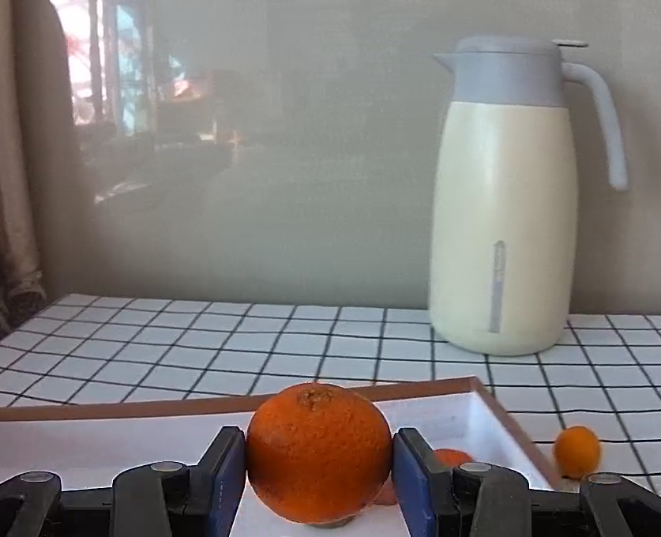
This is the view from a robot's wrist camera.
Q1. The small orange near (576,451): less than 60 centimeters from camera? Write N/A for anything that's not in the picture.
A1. yep

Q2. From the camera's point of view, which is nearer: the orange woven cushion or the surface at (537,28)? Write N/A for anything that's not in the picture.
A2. N/A

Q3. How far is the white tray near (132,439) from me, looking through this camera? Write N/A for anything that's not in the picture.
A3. 34.5 centimeters

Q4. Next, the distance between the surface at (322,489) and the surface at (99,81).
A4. 63.7 centimeters

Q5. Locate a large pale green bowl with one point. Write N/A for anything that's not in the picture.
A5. N/A

